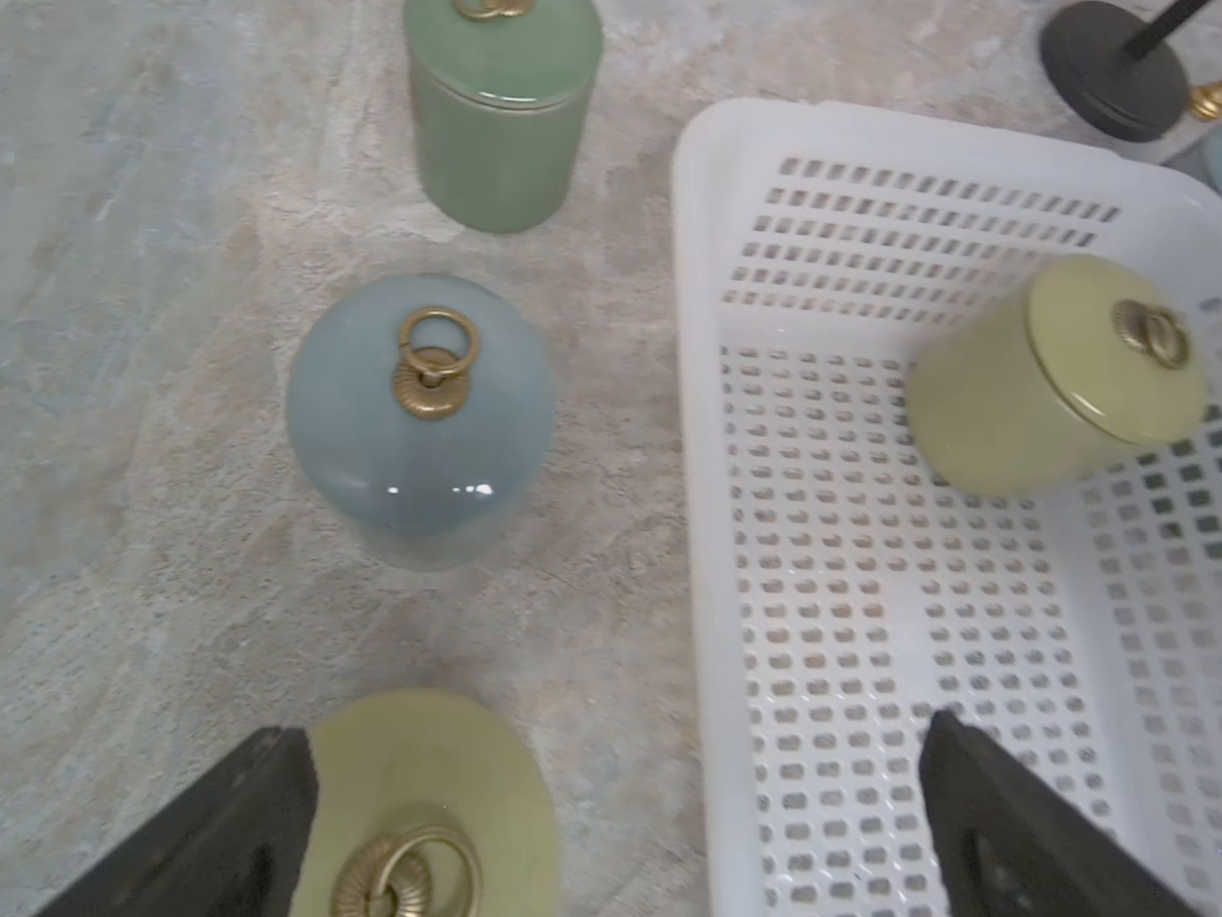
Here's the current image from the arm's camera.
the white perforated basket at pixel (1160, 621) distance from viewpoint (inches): 11
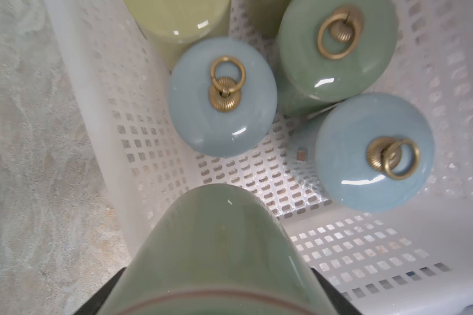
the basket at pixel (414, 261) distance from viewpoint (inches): 6
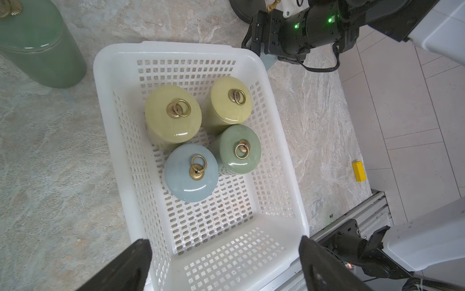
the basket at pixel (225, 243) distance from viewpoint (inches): 12
